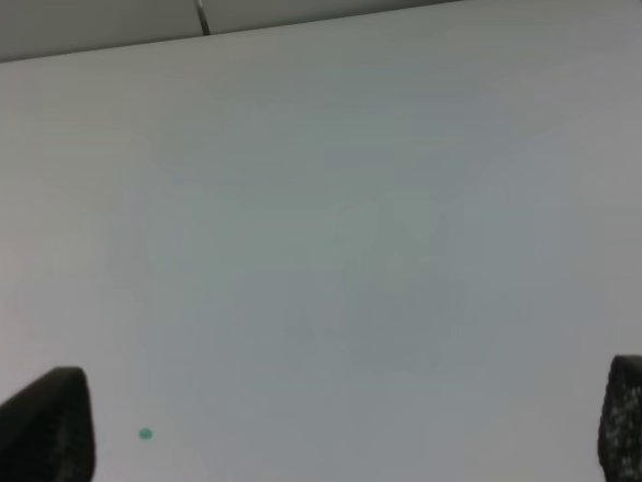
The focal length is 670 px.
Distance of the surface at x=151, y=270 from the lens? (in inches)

18.8 inches or so.

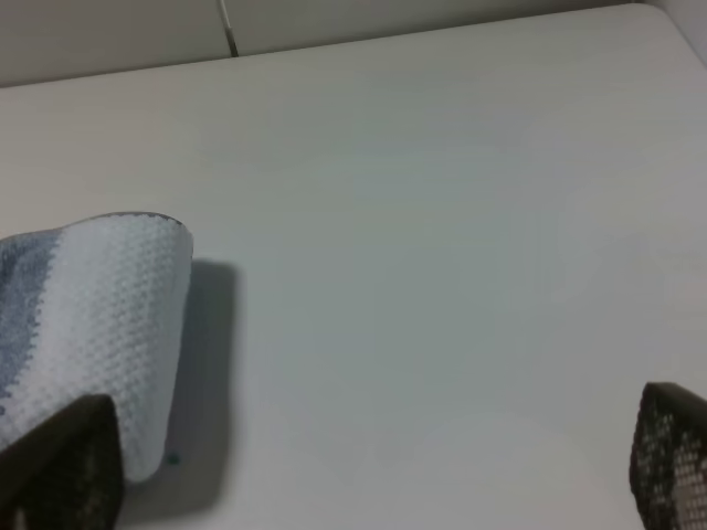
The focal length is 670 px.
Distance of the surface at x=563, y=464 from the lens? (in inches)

14.8 inches or so.

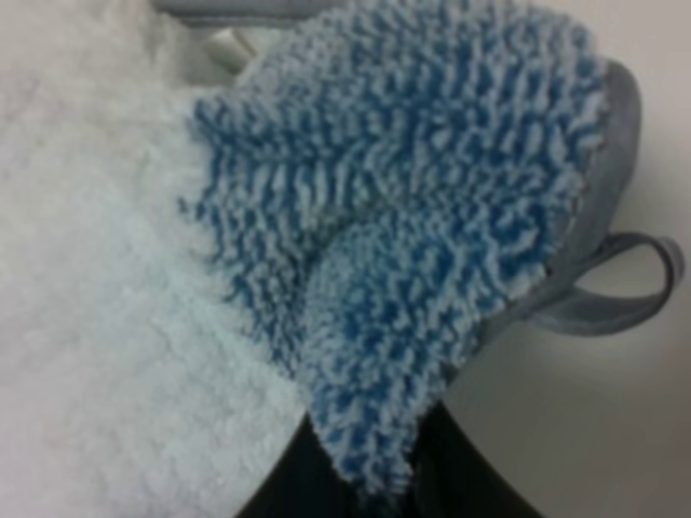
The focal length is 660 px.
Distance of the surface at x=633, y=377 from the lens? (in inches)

7.5 inches or so.

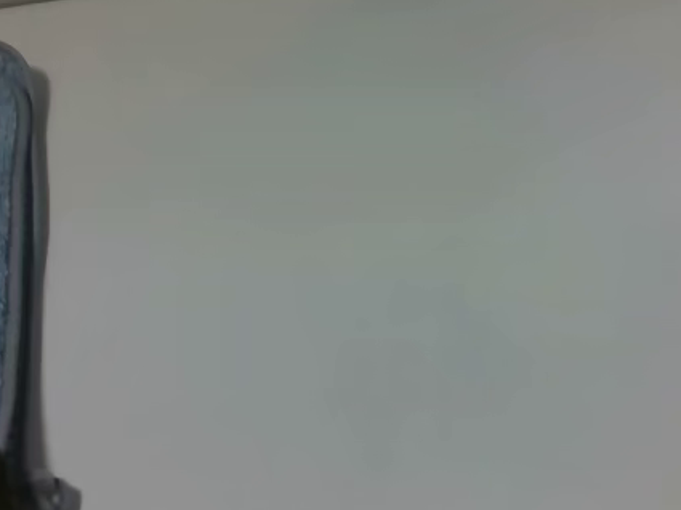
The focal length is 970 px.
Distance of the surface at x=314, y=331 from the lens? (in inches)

18.3 inches or so.

